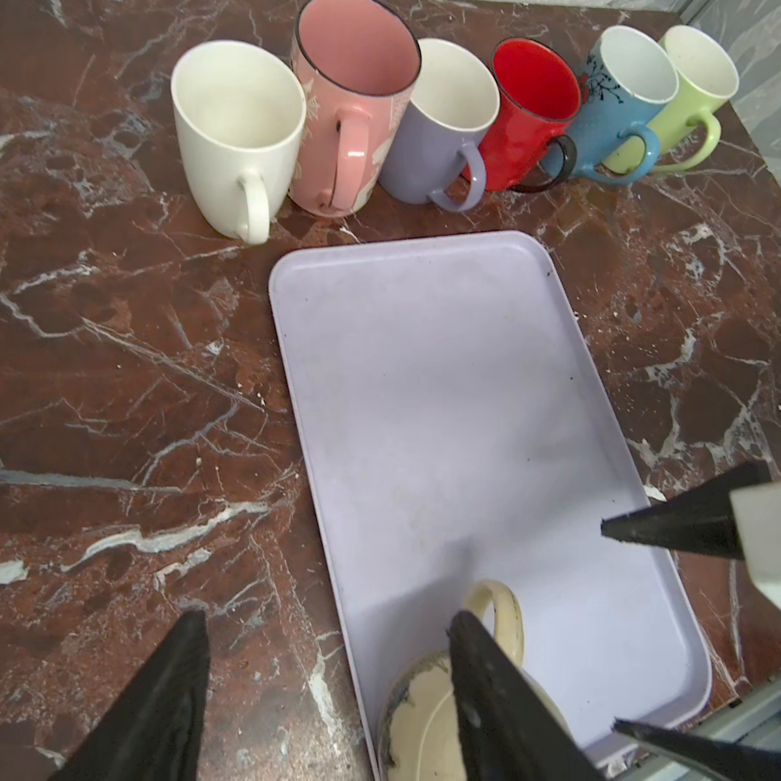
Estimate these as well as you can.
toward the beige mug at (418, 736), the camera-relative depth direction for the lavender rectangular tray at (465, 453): closer
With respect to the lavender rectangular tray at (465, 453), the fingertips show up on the left side of the frame.
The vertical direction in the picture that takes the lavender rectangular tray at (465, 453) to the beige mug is down.
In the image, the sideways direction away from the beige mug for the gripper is left.
